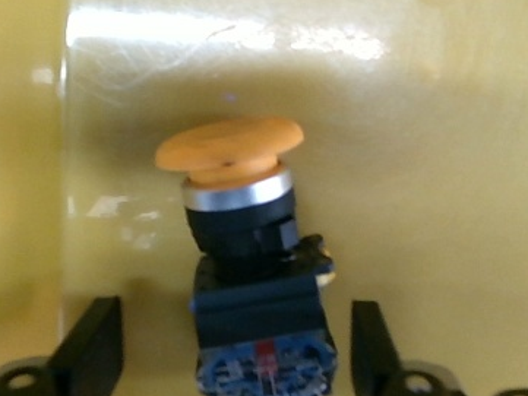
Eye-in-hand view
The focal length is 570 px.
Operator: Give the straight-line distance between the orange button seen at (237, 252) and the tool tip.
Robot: 0.03 meters
